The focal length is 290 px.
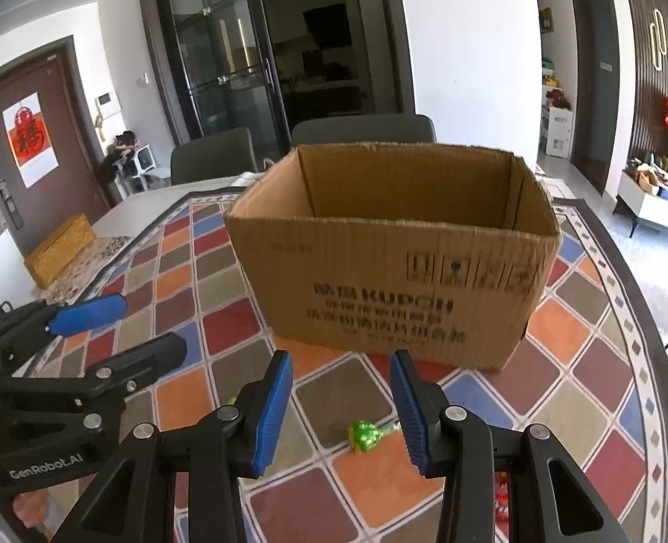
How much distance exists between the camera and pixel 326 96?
117.17 inches

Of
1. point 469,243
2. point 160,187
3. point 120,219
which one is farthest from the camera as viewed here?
point 160,187

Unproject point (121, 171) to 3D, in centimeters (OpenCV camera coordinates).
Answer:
(-159.8, -75.7, 168.6)

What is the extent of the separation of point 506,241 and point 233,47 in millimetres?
1836

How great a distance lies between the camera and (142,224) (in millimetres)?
665

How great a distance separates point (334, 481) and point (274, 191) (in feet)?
0.844

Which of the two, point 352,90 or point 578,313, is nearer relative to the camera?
point 578,313

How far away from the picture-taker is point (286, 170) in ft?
0.933

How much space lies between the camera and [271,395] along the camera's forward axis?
0.269ft

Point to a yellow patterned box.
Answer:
(58, 248)

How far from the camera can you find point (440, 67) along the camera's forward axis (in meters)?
0.976

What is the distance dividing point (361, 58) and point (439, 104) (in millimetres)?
530

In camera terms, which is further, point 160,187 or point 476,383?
point 160,187

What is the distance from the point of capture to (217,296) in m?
0.372

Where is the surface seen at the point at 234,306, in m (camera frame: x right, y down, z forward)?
(-0.124, 0.043, 0.353)

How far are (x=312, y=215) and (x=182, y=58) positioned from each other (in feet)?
6.203

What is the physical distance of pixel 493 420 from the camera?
0.631ft

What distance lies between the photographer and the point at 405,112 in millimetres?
1170
